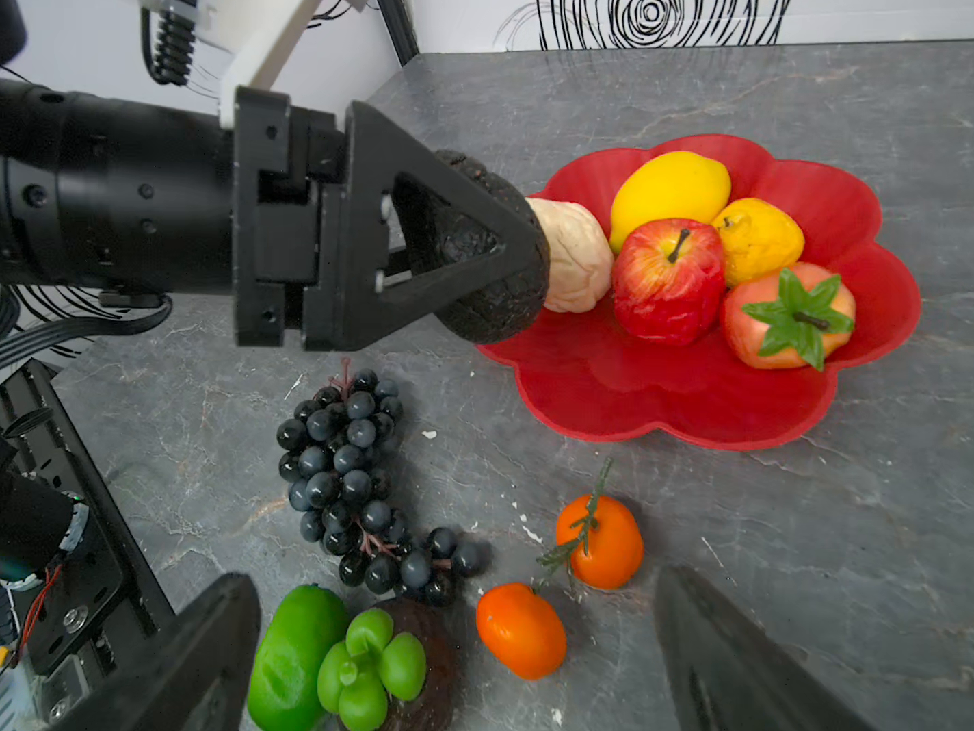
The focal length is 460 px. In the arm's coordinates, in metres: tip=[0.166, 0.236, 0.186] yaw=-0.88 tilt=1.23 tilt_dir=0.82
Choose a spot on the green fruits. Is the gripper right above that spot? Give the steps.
Green fruits: pixel (297, 653)
Going straight down, the gripper lands at: (579, 696)
Offset right in the image ≈ -0.128 m
Offset up in the image ≈ 0.018 m
Image right, in the arm's axes = (cos(yaw), sin(yaw)) = (cos(-0.88), sin(-0.88)) = (0.637, -0.771)
Image up, in the arm's axes = (-sin(yaw), cos(yaw)) = (0.771, 0.637)
Move = offset right * image right + offset up * image up = -0.128 * (0.637, -0.771) + 0.018 * (0.771, 0.637) = (-0.068, 0.110) m
Goal = tip + move = (0.166, 0.236) + (-0.068, 0.110) = (0.098, 0.346) m
Length of the move = sqrt((-0.068)^2 + 0.110^2) = 0.129 m
Lined up (within 0.02 m)? 0.129 >= 0.02, so no
